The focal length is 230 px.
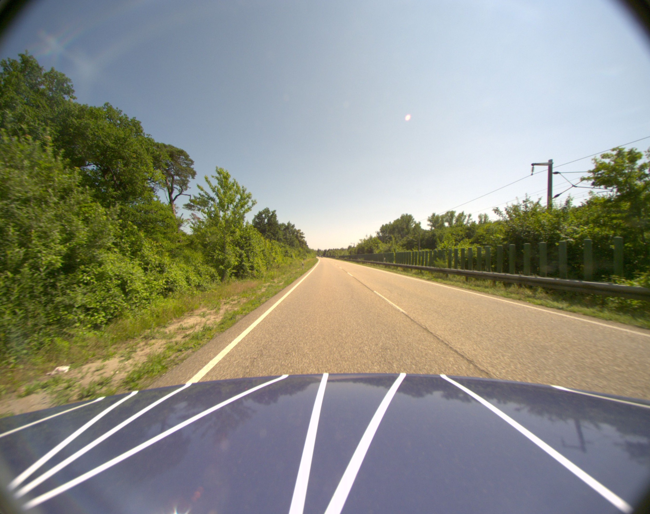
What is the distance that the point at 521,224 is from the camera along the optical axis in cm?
1191

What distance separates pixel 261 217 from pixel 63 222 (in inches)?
2473

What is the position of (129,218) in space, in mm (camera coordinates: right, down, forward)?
(-17633, -3663, 20417)

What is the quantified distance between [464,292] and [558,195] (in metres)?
17.9

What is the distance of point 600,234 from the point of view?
28.6 ft

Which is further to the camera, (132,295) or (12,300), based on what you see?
(132,295)

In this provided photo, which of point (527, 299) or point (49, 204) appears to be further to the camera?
point (527, 299)

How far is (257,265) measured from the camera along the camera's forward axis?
17113 mm

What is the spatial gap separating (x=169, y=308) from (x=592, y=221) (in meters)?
15.3

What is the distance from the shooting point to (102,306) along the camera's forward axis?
16.7 feet

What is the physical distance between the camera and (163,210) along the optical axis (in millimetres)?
23426

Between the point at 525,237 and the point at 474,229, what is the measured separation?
66654 mm

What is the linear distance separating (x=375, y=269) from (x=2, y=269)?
2595cm

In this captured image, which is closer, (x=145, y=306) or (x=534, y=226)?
(x=145, y=306)

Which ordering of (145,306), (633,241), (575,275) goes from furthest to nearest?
(575,275) > (633,241) > (145,306)

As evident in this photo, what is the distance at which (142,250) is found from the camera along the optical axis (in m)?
7.03

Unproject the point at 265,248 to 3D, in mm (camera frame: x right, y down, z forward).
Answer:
(-6025, -1100, 22465)

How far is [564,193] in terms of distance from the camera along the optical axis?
63.2 feet

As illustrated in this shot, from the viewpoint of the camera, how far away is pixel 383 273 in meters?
20.9

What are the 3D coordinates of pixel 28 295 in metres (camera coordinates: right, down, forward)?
(-5.65, 0.68, 4.33)

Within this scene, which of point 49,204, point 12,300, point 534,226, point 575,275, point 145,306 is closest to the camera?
point 12,300

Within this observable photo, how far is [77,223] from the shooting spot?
6095 millimetres

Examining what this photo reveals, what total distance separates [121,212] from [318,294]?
71.8 feet
